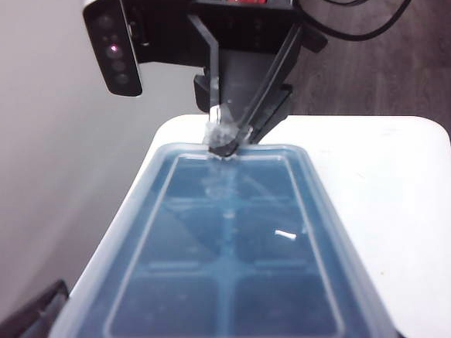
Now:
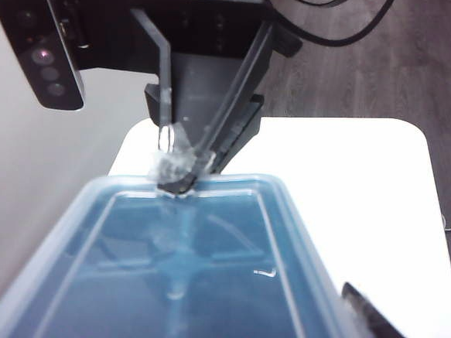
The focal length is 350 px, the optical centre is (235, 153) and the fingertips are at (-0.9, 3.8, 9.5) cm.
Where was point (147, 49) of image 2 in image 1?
[198, 46]
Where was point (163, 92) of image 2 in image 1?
[212, 80]
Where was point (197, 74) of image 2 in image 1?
[239, 66]
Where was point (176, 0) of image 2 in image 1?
[224, 8]
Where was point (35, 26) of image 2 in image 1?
[111, 28]
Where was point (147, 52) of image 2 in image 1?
[197, 49]
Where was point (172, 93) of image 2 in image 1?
[219, 81]
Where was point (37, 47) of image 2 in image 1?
[111, 45]
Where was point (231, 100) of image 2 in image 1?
[266, 87]
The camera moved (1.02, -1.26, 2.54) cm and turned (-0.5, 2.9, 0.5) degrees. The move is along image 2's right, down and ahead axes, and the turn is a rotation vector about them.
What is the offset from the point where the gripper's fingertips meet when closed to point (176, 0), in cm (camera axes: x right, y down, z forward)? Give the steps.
Match in image 1: (224, 8)
Lens distortion: small
With the camera's turn undone = (224, 8) rotated by (0.5, -2.9, -0.5) degrees = (205, 4)
Shift in x = 205 - 176 = 29 px
Pixels from centre = 205 - 235 = -30 px
Depth = (focal length * move right - pixels from centre * move ahead) / shift = (350 * 1.02 - (-30) * 2.54) / 29 = (357 - (-76.2)) / 29 = 433.2 / 29 = 14.9 cm
Right of the camera = (x - centre x) * depth / focal length = (176 - 235) * 14.9 / 350 = -2.5 cm
Down from the camera = (y - centre y) * depth / focal length = (0 - 153) * 14.9 / 350 = -6.5 cm
From the fingertips = (right, down, depth) - fingertips = (-2.5, -6.5, 14.9) - (-0.9, 3.8, 9.5) = (-1.6, -10.3, 5.4) cm
Between the fingers? no
